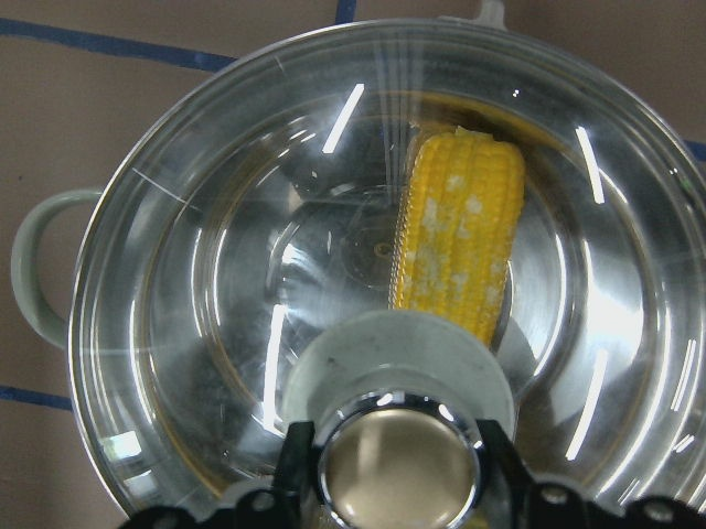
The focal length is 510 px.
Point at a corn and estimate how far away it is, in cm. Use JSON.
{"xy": [461, 208], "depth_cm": 21.5}
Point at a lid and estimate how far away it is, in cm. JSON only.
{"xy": [244, 234], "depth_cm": 26.8}
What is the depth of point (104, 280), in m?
0.195
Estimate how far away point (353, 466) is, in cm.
13.4
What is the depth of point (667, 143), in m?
0.176
